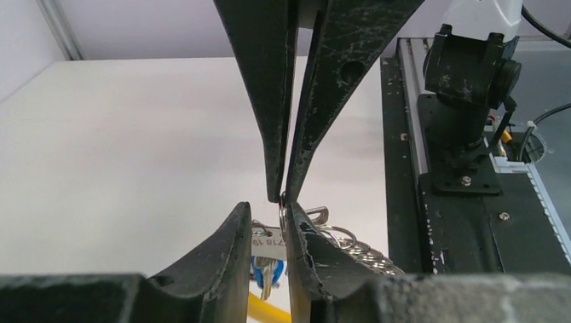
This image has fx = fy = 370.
Question: Distance of the point at x=392, y=82 from camera < 110 centimetres?
(1) Yes (2) No
Answer: 1

Question: Between the point at x=343, y=272 and the point at x=241, y=228, which is further from where the shot was taken?
(1) the point at x=343, y=272 (2) the point at x=241, y=228
Answer: 2

Question: Looking at this photo, is the point at x=199, y=67 farther from the camera than the point at x=264, y=16?
(1) Yes (2) No
Answer: 1

